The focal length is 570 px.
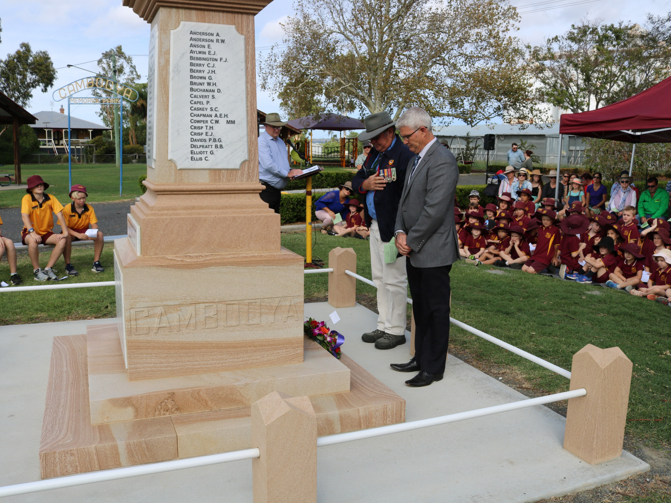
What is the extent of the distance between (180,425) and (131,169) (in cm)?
3369

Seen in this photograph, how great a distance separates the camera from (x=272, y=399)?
7.54 feet

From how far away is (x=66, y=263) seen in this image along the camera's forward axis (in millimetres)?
8030

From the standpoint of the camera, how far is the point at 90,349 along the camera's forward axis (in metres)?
4.03

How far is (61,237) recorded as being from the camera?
307 inches

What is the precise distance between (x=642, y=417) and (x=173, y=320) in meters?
3.13

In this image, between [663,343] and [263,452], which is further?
[663,343]

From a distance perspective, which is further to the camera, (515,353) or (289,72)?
(289,72)

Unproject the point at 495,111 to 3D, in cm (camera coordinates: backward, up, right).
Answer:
(-2217, 547, 625)

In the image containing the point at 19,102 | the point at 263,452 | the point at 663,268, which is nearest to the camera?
the point at 263,452

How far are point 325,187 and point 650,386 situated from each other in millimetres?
18065

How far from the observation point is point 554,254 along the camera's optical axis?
29.4 feet

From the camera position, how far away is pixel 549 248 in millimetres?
8935

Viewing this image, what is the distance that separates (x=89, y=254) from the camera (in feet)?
30.8

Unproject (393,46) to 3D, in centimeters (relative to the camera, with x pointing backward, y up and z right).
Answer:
(-2222, 801, 226)

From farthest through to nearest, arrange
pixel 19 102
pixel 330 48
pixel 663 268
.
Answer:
1. pixel 19 102
2. pixel 330 48
3. pixel 663 268

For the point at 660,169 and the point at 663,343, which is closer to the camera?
the point at 663,343

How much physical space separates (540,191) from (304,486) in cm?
1248

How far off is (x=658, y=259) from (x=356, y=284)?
13.1 feet

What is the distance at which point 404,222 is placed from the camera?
427 centimetres

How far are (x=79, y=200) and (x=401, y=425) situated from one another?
710 centimetres

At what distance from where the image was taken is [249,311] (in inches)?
145

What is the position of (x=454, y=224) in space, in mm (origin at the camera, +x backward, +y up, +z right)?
(-4113, 194, 858)
